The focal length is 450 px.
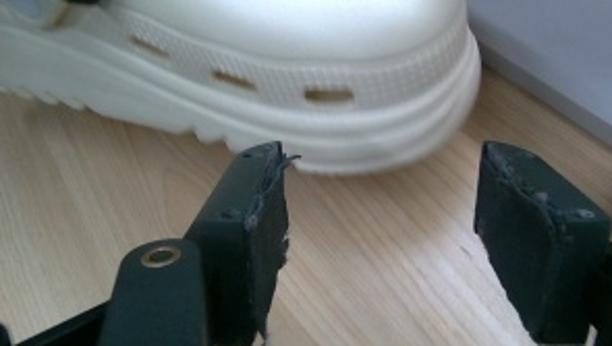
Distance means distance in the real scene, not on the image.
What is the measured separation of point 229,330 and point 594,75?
199 mm

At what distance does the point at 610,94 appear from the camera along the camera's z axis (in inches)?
7.36

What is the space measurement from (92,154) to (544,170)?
23.8cm

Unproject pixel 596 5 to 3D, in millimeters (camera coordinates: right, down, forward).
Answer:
(148, -86, 213)

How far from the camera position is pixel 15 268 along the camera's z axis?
9.19 inches

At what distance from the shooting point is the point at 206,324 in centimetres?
5.8

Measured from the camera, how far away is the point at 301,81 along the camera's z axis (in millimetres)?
148

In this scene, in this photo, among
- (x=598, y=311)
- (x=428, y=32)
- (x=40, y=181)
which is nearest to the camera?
(x=598, y=311)

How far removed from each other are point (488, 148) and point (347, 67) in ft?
0.195

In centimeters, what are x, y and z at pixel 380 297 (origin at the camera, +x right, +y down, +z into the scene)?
(3.0, 5.0, 18.2)

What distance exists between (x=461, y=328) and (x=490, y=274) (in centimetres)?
2.4

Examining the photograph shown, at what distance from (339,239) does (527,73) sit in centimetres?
11.9

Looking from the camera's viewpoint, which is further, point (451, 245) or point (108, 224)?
point (108, 224)

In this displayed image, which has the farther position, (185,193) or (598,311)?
(185,193)

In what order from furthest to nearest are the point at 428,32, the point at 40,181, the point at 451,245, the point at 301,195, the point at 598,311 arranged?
the point at 40,181 → the point at 301,195 → the point at 451,245 → the point at 428,32 → the point at 598,311

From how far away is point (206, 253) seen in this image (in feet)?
0.240

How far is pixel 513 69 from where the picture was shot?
0.209 metres

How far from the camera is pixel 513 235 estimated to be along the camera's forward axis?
84mm

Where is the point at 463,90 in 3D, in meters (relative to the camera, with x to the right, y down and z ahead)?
(0.060, -0.031, 0.164)

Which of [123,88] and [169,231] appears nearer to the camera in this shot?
[123,88]

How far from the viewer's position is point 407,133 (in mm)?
157

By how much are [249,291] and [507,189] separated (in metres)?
0.052

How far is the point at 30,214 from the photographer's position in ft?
0.813
